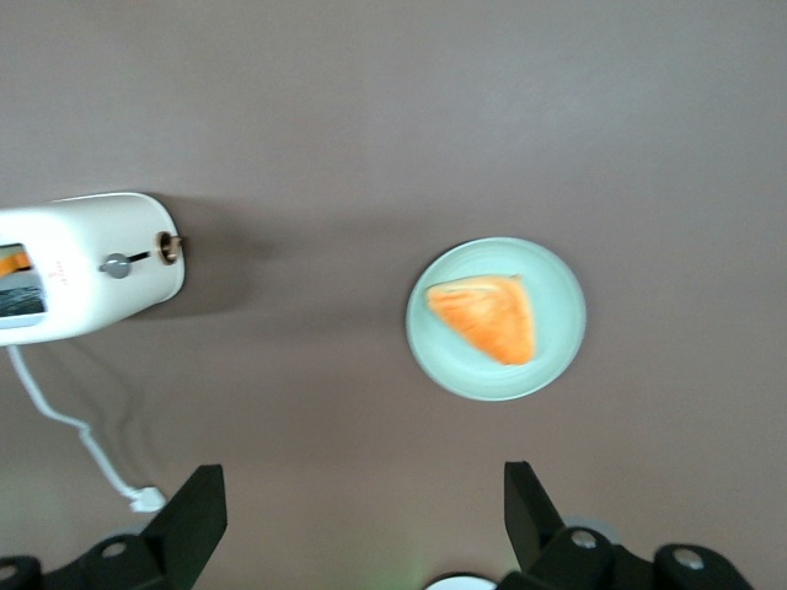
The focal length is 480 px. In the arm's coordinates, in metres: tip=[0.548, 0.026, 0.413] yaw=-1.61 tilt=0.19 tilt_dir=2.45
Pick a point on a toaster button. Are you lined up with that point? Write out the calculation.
Toaster button: pixel (117, 263)
Where the gripper would land: (432, 243)
Error right in the image ~ -0.290 m
Error up in the image ~ 0.008 m (as if seen from straight overhead; perspective puts the point's pixel below the landing spot)
Image right, in the arm's axes = (cos(yaw), sin(yaw)) = (cos(-1.61), sin(-1.61)) = (-0.039, -0.999)
Image up, in the arm's axes = (-sin(yaw), cos(yaw)) = (0.999, -0.039)
Move = error right * image right + error up * image up = -0.290 * (-0.039, -0.999) + 0.008 * (0.999, -0.039) = (0.019, 0.289) m
Goal = tip + move = (0.548, 0.026) + (0.019, 0.289) = (0.567, 0.315) m
Length of the move = sqrt(0.019**2 + 0.289**2) = 0.290 m
Lined up (within 0.02 m)? 0.290 >= 0.02, so no
